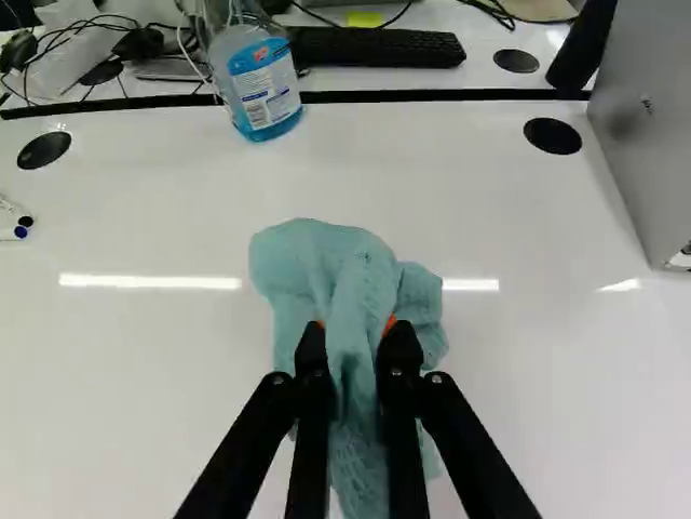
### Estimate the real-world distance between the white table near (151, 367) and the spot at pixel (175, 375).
2.8 centimetres

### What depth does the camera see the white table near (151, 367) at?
25.3 centimetres

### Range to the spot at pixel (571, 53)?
41.4 centimetres

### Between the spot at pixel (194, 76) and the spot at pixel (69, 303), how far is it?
42.9 centimetres

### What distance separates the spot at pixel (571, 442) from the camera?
22.1 centimetres

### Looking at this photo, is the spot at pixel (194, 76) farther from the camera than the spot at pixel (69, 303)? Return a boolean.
true

